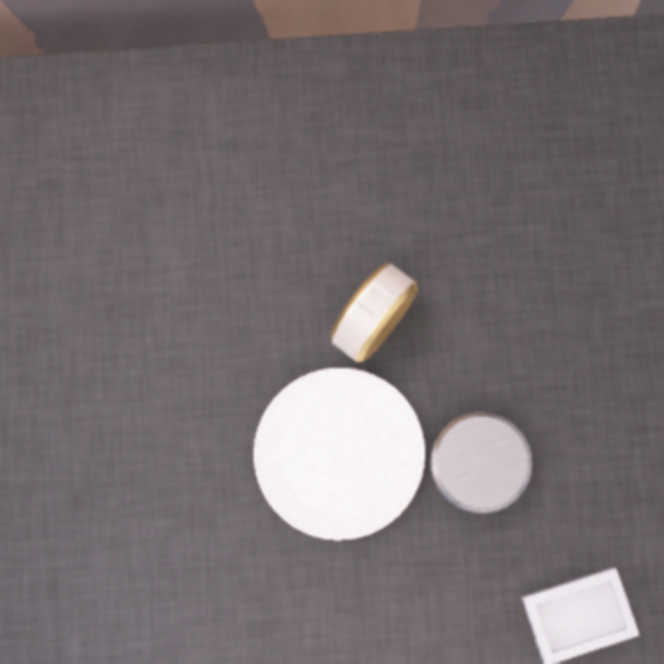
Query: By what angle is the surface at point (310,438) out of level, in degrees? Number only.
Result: 0
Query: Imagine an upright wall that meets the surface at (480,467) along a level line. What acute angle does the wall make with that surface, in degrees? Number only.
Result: 90
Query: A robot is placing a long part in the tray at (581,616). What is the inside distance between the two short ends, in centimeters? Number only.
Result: 6.7
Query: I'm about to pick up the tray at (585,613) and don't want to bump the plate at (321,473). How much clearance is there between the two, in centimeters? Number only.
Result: 12.6
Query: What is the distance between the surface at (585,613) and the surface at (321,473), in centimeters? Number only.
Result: 25.6
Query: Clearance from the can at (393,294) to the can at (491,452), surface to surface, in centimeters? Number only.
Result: 9.1
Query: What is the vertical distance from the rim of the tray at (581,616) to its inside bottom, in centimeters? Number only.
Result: 0.8
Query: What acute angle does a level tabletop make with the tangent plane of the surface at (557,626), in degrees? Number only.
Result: 0
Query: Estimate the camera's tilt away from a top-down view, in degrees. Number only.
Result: 11
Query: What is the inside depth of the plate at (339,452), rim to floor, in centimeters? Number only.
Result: 1.0
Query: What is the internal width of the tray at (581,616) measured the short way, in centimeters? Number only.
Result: 4.2
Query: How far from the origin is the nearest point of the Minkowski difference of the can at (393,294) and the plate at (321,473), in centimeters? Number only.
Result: 1.2
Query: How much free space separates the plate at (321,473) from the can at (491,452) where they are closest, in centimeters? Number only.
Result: 0.6
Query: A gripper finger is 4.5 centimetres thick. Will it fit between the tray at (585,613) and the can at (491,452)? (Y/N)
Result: Y
